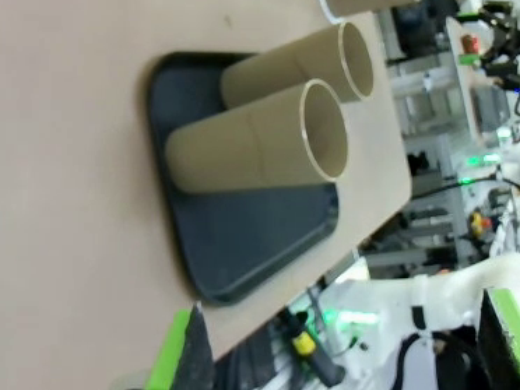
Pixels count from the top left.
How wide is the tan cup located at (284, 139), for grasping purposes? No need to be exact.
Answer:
7 cm
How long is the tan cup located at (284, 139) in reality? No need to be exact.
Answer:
17 cm
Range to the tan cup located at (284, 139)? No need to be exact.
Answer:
39 cm
